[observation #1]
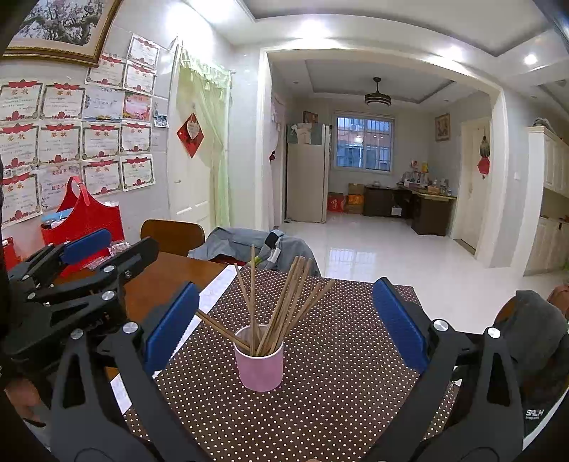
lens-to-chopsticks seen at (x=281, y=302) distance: 1.1 ft
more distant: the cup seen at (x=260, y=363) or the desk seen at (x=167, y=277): the desk
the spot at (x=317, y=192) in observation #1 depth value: 11.4 ft
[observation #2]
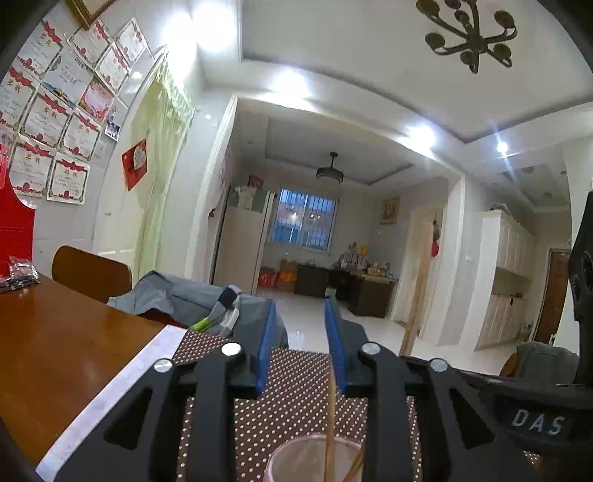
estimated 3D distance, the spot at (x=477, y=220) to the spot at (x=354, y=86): 6.9 ft
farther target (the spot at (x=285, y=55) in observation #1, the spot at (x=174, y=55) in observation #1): the spot at (x=285, y=55) in observation #1
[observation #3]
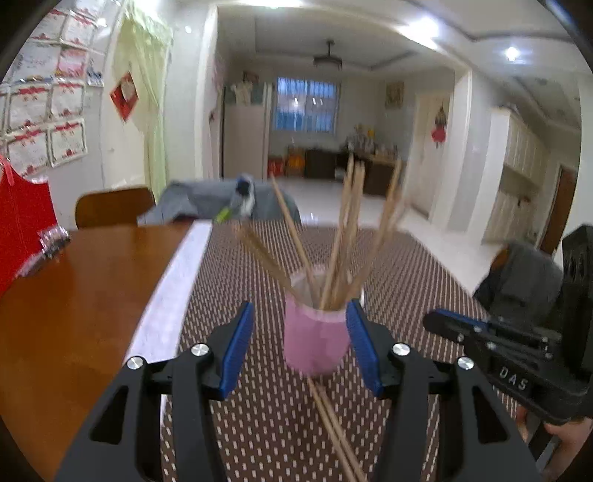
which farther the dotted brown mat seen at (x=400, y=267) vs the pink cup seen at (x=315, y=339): the dotted brown mat
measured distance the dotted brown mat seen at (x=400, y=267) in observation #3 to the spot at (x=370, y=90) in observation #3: 14.0 ft
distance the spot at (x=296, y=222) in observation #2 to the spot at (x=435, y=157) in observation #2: 8.5 ft
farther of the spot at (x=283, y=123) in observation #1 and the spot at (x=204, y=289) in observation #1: the spot at (x=283, y=123) in observation #1
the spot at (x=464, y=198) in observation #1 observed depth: 7.7 ft
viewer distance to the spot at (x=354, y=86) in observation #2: 5.4 ft
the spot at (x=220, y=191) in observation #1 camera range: 7.5 ft
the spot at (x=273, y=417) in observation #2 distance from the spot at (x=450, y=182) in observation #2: 10.0 ft
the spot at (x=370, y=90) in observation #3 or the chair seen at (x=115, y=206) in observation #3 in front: the chair seen at (x=115, y=206) in observation #3
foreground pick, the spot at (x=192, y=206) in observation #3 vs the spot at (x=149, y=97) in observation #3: the spot at (x=192, y=206) in observation #3
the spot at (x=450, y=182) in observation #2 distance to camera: 7.6 ft
